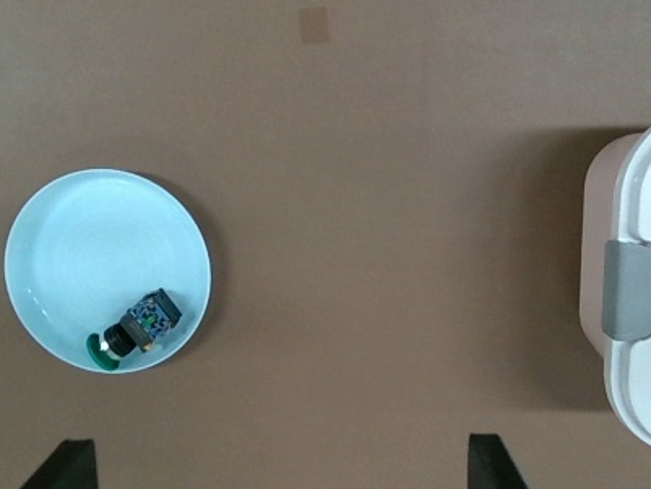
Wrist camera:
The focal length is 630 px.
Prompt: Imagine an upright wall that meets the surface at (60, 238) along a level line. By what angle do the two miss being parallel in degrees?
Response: 89

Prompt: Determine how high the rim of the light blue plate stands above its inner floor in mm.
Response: 15

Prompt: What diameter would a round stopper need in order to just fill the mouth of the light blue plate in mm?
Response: 175

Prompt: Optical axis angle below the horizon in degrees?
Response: 79

